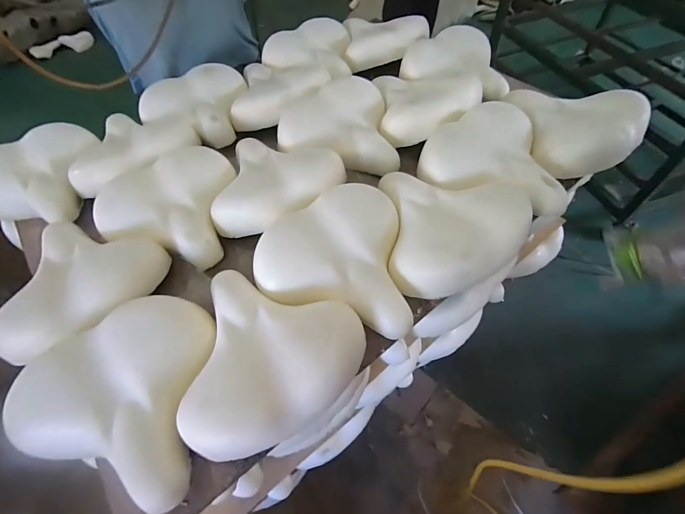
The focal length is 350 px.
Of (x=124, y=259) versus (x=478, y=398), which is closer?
(x=124, y=259)

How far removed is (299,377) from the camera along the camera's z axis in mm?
407

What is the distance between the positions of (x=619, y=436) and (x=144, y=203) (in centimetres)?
134.6

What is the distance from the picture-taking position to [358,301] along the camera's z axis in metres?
0.482

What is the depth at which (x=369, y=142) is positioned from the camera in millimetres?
646

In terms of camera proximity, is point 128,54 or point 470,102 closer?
point 470,102

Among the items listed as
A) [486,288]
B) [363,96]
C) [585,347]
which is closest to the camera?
[486,288]

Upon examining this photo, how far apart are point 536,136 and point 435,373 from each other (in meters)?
0.914

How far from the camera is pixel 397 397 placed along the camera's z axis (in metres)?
1.242

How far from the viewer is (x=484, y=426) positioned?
120.2cm

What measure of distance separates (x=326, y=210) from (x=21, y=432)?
18.56 inches

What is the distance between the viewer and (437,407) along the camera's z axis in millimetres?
1256

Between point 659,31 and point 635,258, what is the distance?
2127 millimetres

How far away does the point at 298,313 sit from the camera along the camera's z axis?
1.555 feet

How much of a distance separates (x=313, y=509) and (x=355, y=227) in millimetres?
1079

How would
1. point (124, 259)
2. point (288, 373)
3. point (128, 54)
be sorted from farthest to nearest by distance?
point (128, 54)
point (124, 259)
point (288, 373)

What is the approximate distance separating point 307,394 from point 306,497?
990 millimetres

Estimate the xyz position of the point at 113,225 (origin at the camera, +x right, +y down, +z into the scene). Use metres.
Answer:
(-0.391, -0.054, 0.594)

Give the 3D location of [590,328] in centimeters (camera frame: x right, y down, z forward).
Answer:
(73.8, 21.4, 103.5)

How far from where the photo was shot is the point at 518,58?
2089mm

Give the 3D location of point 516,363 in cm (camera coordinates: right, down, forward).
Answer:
(60.2, 36.9, 120.5)

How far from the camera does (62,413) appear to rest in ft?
1.479

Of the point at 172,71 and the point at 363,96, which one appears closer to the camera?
the point at 363,96
